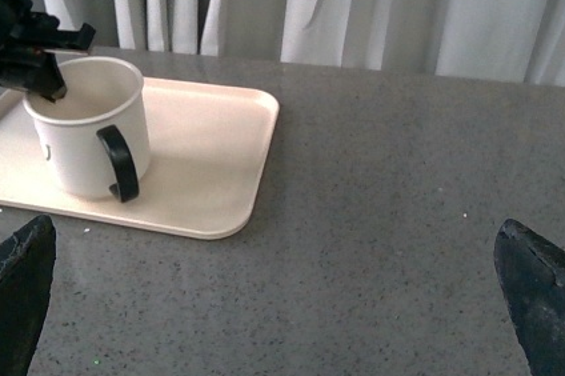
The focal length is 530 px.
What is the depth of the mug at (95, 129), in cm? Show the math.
Real size ≈ 8.4 cm
Edges: (39, 135), (145, 125)
Size in pixels = √((145 - 39)² + (135 - 125)²) = 106 px
Distance from the camera = focal length × real size / size in pixels = 530 × 8.4 / 106 = 42.0 cm
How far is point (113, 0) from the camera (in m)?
0.706
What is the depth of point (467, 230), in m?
0.429
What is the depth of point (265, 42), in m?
0.694
